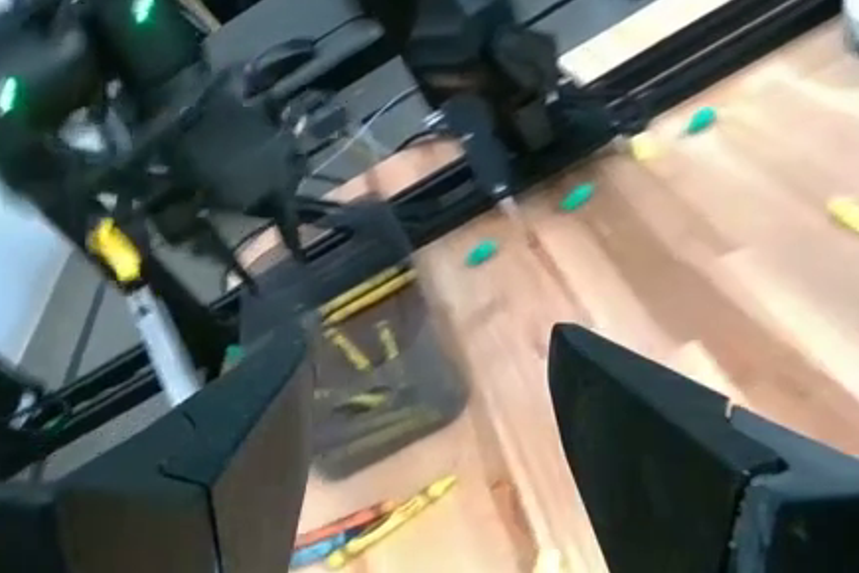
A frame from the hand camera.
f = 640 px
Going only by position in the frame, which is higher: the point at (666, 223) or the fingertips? The point at (666, 223) is higher in the frame.
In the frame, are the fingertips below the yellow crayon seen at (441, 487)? No.
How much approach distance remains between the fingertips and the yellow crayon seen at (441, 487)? About 22.2 centimetres along the axis.
